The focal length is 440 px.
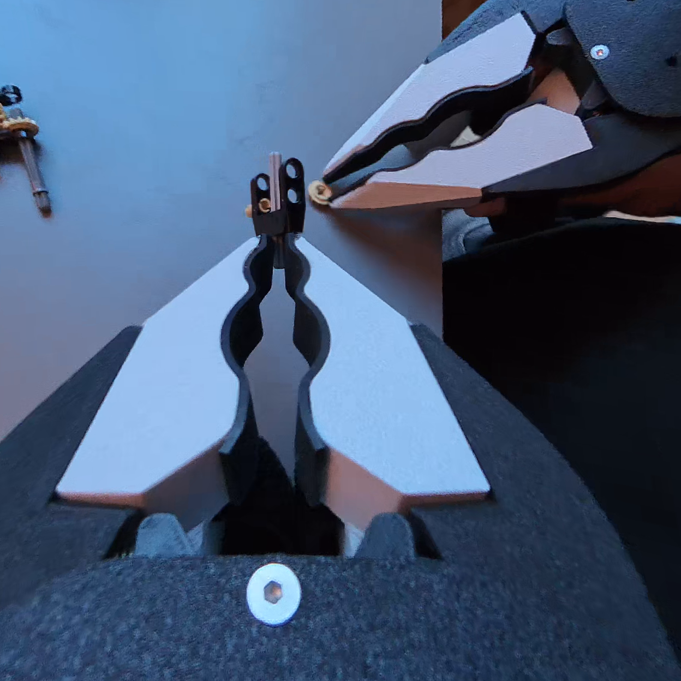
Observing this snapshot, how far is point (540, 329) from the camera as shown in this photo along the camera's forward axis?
0.215 metres

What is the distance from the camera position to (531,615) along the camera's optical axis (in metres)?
0.056

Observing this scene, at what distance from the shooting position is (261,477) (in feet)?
0.540

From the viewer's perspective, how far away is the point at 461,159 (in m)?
0.181

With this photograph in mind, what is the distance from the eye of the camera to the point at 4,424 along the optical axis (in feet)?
0.437

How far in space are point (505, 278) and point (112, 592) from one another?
0.218 meters

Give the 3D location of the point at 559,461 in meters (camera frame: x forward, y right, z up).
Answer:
(0.077, 0.033, -0.018)

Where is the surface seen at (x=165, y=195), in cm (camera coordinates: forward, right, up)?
(17.4, -7.6, 6.2)

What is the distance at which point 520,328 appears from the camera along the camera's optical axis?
220 mm

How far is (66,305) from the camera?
0.148 m

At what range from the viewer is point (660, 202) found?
217 mm

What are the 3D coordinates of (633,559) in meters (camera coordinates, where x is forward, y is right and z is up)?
(0.180, 0.099, -0.074)

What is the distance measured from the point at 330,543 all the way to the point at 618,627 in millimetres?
121

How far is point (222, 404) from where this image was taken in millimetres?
78

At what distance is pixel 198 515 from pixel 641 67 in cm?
20.4
